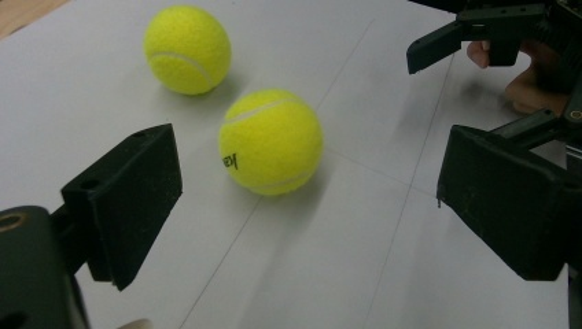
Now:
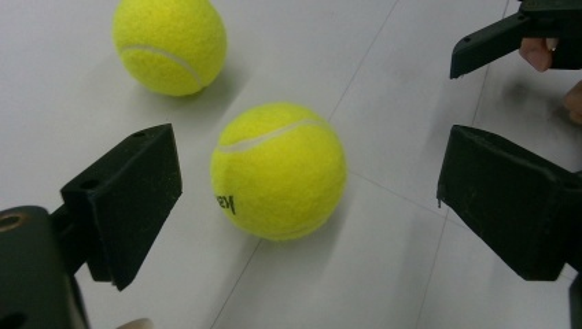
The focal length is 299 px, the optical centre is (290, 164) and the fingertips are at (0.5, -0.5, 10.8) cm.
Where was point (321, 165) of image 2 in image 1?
[301, 128]
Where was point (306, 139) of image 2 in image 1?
[289, 110]
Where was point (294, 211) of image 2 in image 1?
[281, 162]
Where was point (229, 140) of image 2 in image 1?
[233, 114]
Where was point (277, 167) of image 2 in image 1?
[268, 129]
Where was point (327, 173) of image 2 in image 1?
[305, 135]
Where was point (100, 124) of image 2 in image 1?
[129, 118]
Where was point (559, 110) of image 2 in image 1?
[507, 103]
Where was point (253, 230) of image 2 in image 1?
[251, 183]
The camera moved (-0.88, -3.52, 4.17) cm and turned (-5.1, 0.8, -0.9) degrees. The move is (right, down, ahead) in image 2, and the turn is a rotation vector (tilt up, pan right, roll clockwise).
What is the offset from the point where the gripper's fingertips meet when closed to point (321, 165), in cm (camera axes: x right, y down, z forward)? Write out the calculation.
In image 1: (301, 128)
Lens distortion: small
With the camera's turn undone = (301, 128) rotated by (5.1, -0.8, 0.9) degrees = (298, 101)
Shift in y = 101 - 165 = -64 px
Pixels from centre = 101 - 164 = -63 px
Depth = (focal length · move down - pixels from centre · move ahead) / shift = (299 · (-3.52) - (-63) · 4.17) / (-64) = (-1052.48 - (-262.71)) / (-64) = -789.77 / (-64) = 12.3 cm
Right of the camera = (x - centre x) · depth / focal length = (321 - 290) · 12.3 / 299 = 1.3 cm
Down from the camera = (y - centre y) · depth / focal length = (165 - 164) · 12.3 / 299 = 0.0 cm
From the fingertips = (right, down, depth) - fingertips = (1.3, 0.0, 12.3) - (0.5, -0.5, 10.8) = (0.8, 0.5, 1.5) cm
Is that point where the fingertips would close? maybe
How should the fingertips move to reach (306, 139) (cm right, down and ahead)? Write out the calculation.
In image 1: (289, 110)
Lens distortion: small
With the camera's turn undone = (289, 110) rotated by (5.1, -0.8, 0.9) degrees = (286, 82)
Shift in y = 82 - 139 = -57 px
Pixels from centre = 82 - 164 = -82 px
Depth = (focal length · move down - pixels from centre · move ahead) / shift = (299 · (-3.52) - (-82) · 4.17) / (-57) = (-1052.48 - (-341.94)) / (-57) = -710.54 / (-57) = 12.5 cm
Right of the camera = (x - centre x) · depth / focal length = (306 - 290) · 12.5 / 299 = 0.7 cm
Down from the camera = (y - centre y) · depth / focal length = (139 - 164) · 12.5 / 299 = -1.0 cm
From the fingertips = (right, down, depth) - fingertips = (0.7, -1.0, 12.5) - (0.5, -0.5, 10.8) = (0.2, -0.5, 1.7) cm
Is that point where the fingertips would close? no
